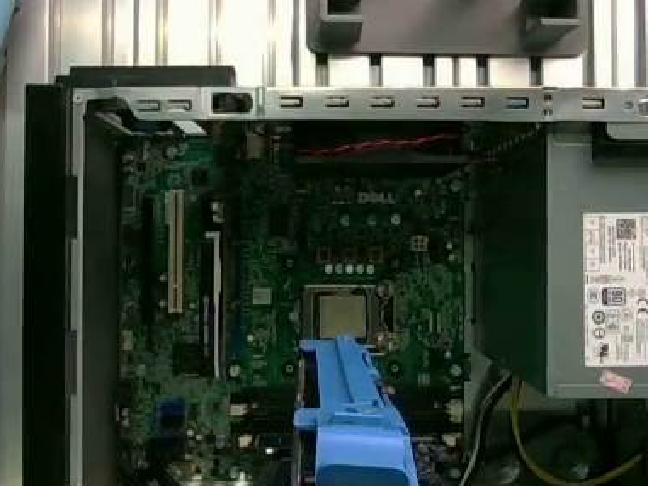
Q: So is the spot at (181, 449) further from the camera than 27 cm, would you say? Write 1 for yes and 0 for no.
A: 1
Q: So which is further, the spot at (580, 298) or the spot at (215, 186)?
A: I'd go with the spot at (215, 186).
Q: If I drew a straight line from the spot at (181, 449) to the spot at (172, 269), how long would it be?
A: Around 12.8 cm.
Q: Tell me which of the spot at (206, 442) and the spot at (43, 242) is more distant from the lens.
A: The more distant is the spot at (206, 442).
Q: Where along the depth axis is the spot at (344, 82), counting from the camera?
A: That's 49.2 cm.
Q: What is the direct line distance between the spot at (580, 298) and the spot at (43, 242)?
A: Around 26.7 cm, point to point.
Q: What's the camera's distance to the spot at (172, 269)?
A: Roughly 46.0 cm.
